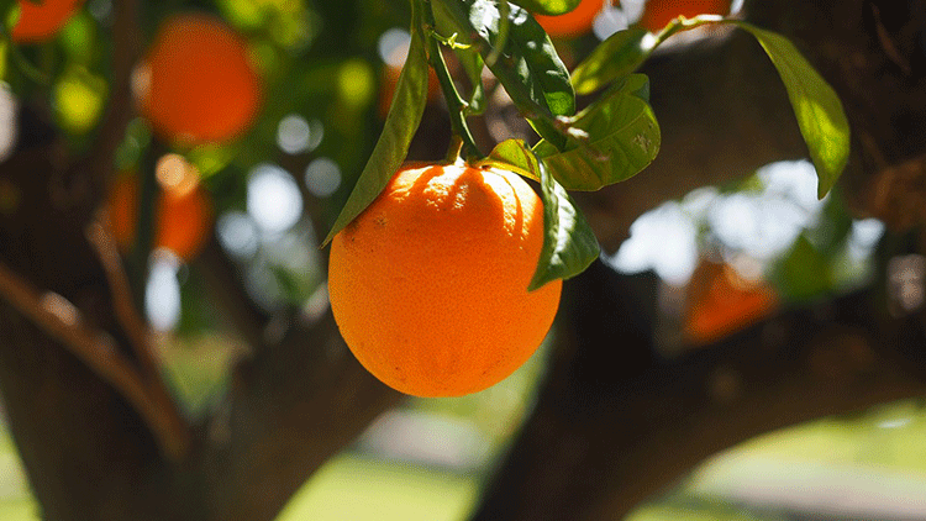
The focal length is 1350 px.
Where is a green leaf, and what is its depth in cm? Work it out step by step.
Pixel: (810, 106)
Endpoints: (752, 25), (841, 173)
Size in the image = sqrt((841 - 752)**2 + (173 - 25)**2) = 173 px
Actual size ~ 5.5 cm
Distance = focal length * actual size / size in the image = 1350 * 5.5 / 173 = 42.9 cm
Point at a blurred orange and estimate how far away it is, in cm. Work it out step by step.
Pixel: (198, 80)
Endpoints: (175, 15), (219, 141)
Size in the image = sqrt((219 - 175)**2 + (141 - 15)**2) = 133 px
Actual size ~ 8.1 cm
Distance = focal length * actual size / size in the image = 1350 * 8.1 / 133 = 82.2 cm
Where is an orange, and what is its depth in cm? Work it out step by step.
Pixel: (442, 280)
Endpoints: (398, 389), (489, 169)
Size in the image = sqrt((489 - 398)**2 + (389 - 169)**2) = 238 px
Actual size ~ 7.5 cm
Distance = focal length * actual size / size in the image = 1350 * 7.5 / 238 = 42.5 cm
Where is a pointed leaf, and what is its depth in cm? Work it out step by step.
Pixel: (392, 131)
Endpoints: (322, 245), (414, 3)
Size in the image = sqrt((414 - 322)**2 + (245 - 3)**2) = 259 px
Actual size ~ 8.0 cm
Distance = focal length * actual size / size in the image = 1350 * 8.0 / 259 = 41.7 cm
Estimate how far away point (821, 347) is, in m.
0.744
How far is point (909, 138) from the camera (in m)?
0.527
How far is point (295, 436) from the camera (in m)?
0.738
